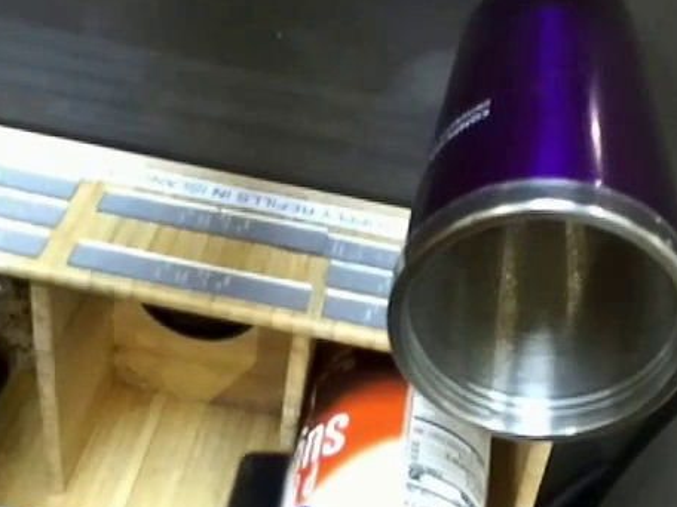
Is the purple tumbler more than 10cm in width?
no
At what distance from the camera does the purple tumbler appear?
Looks like 32.0cm.
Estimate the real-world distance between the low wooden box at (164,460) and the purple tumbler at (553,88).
I'd say 26.8cm.
